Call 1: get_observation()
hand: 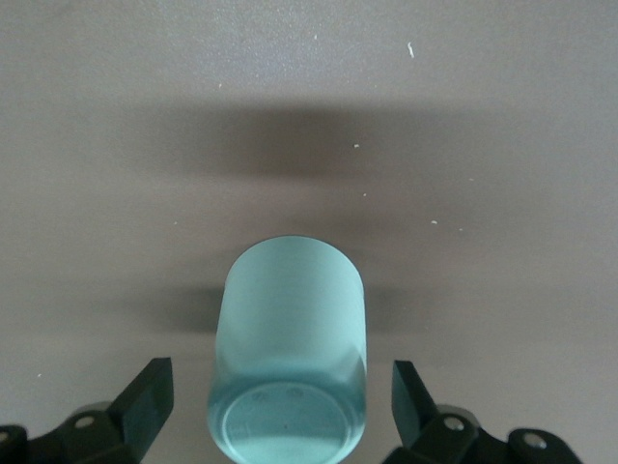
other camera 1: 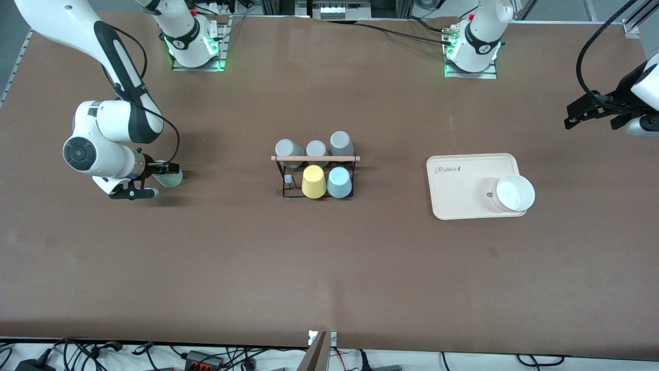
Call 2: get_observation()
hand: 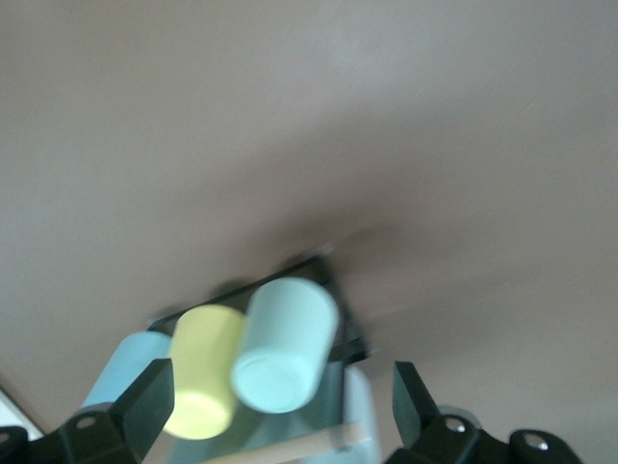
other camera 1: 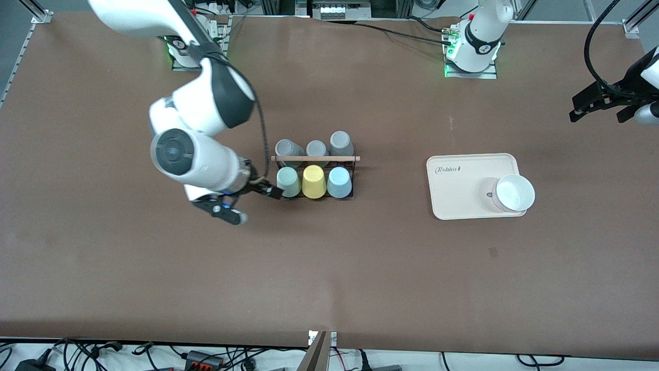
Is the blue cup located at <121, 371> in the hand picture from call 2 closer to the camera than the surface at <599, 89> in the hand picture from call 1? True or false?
false
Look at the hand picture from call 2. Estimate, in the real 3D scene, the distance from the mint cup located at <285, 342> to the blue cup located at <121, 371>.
16.4 cm
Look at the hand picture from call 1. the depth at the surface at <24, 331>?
21.0 cm
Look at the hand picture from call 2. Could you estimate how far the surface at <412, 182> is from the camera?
36.0 cm
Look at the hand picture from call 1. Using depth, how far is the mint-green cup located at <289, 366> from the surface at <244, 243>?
8.3 cm
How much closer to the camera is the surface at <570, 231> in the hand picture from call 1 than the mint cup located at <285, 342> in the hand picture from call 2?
7.3 cm
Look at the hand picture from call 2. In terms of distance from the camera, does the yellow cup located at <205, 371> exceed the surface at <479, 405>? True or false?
false
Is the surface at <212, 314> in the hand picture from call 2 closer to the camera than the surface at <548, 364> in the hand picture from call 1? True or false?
false
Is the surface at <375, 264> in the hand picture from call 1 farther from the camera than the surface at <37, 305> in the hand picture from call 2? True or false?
false
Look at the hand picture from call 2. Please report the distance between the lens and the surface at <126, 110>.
35.9 cm
